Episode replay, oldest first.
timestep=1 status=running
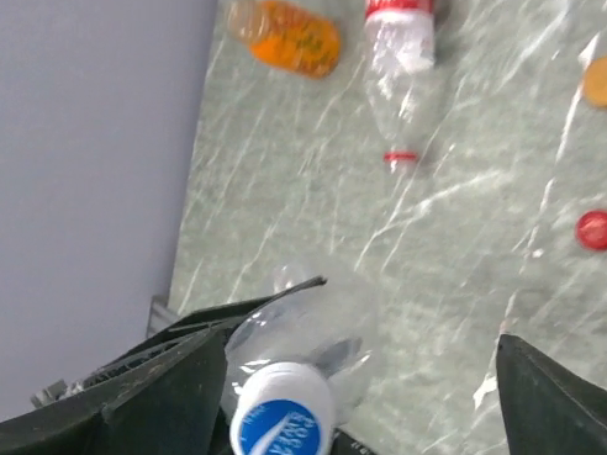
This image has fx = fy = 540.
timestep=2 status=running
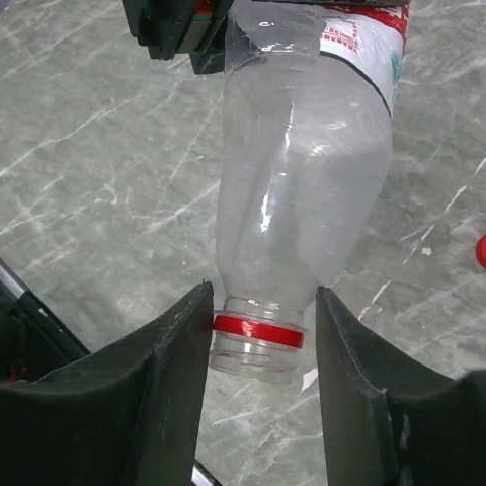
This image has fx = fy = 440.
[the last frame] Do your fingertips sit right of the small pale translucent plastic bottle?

nope

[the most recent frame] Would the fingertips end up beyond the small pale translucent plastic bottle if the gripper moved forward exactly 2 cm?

nope

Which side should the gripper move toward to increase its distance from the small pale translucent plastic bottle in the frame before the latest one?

right

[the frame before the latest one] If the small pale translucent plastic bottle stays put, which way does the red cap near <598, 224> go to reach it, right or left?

left

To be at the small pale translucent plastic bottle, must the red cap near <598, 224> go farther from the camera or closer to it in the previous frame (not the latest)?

closer

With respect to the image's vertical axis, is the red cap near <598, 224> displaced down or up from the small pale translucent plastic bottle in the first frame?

up

